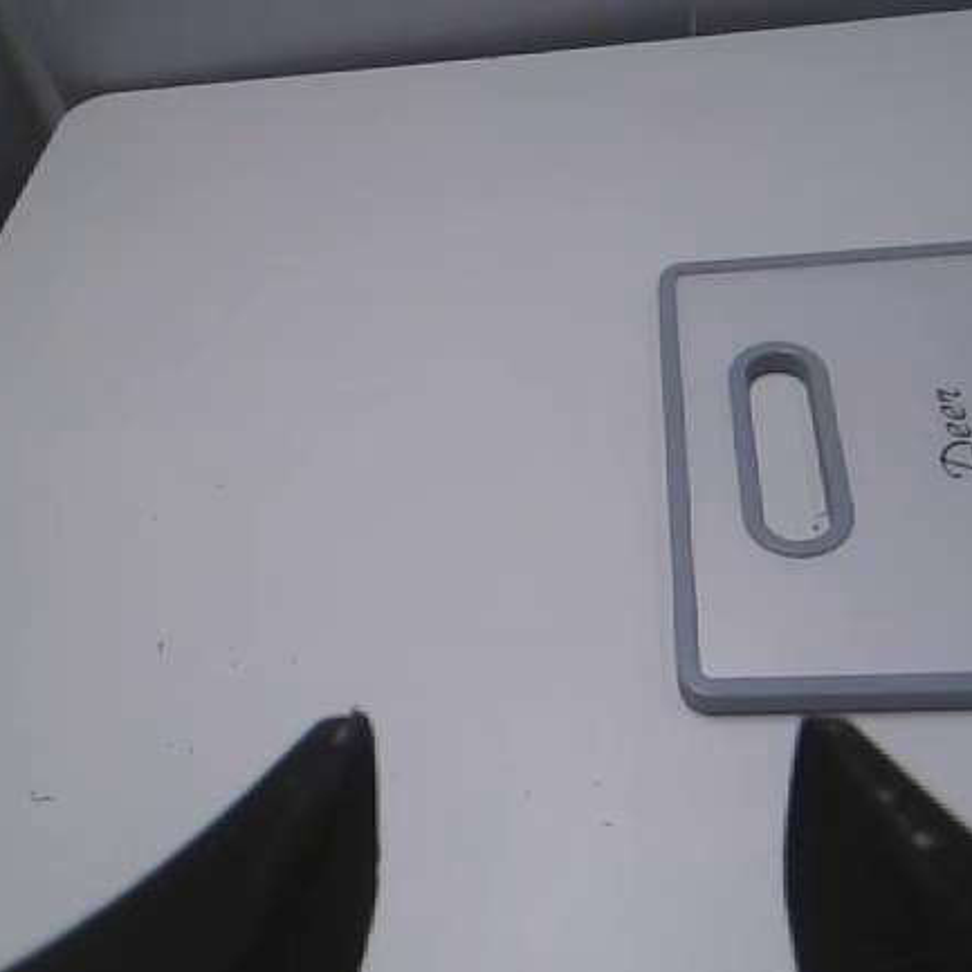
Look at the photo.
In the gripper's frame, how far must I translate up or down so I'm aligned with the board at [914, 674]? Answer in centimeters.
10.6 down
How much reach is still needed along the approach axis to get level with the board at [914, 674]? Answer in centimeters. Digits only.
21.9
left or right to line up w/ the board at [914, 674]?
right
